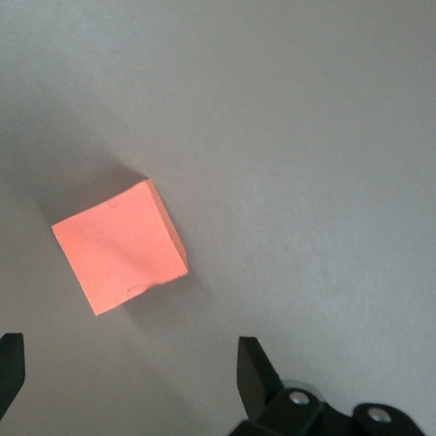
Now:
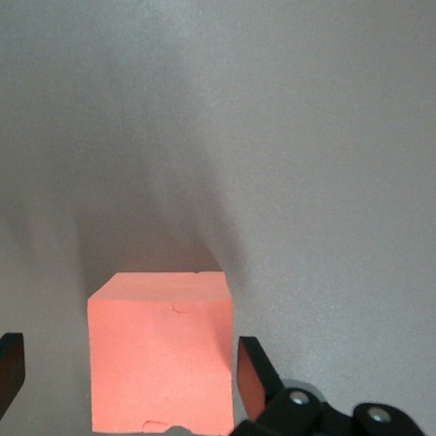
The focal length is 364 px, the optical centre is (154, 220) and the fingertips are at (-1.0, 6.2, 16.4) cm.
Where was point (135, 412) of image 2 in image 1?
[117, 287]
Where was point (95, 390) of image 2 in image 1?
[84, 285]
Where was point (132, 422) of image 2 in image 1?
[118, 295]
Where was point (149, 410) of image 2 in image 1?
[127, 282]
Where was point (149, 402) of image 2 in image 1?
[125, 277]
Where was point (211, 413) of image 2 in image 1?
[168, 264]
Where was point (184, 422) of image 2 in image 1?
[153, 279]
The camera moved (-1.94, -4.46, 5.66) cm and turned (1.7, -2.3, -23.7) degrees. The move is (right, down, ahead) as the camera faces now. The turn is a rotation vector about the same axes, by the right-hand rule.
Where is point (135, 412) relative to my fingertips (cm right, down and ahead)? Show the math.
Match in image 1: (117, 287)
Lens distortion: small
With the camera's turn undone = (117, 287) rotated by (-1.7, 2.3, 23.7) degrees = (105, 280)
Shift in y = 280 - 412 = -132 px
Pixels from centre = 280 - 220 = 60 px
Depth = (focal length * move down - pixels from centre * move ahead) / shift = (364 * (-4.46) - 60 * 5.66) / (-132) = (-1623.44 - 339.6) / (-132) = -1963.04 / (-132) = 14.9 cm
Right of the camera = (x - centre x) * depth / focal length = (135 - 154) * 14.9 / 364 = -0.8 cm
Down from the camera = (y - centre y) * depth / focal length = (412 - 220) * 14.9 / 364 = 7.9 cm
Offset = (right, down, depth) - fingertips = (-0.8, 7.9, 14.9) - (-1.0, 6.2, 16.4) = (0.2, 1.7, -1.5) cm
If I closed now, would that point be between the fingertips? maybe
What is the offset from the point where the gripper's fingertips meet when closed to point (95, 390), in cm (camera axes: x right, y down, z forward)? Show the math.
Match in image 1: (84, 285)
Lens distortion: small
With the camera's turn undone = (84, 285) rotated by (-1.7, 2.3, 23.7) degrees = (76, 265)
Shift in y = 265 - 390 = -125 px
Pixels from centre = 265 - 220 = 45 px
Depth = (focal length * move down - pixels from centre * move ahead) / shift = (364 * (-4.46) - 45 * 5.66) / (-125) = (-1623.44 - 254.7) / (-125) = -1878.14 / (-125) = 15.0 cm
Right of the camera = (x - centre x) * depth / focal length = (95 - 154) * 15.0 / 364 = -2.4 cm
Down from the camera = (y - centre y) * depth / focal length = (390 - 220) * 15.0 / 364 = 7.0 cm
Offset = (right, down, depth) - fingertips = (-2.4, 7.0, 15.0) - (-1.0, 6.2, 16.4) = (-1.4, 0.8, -1.4) cm
If I closed now, would that point be between the fingertips? yes
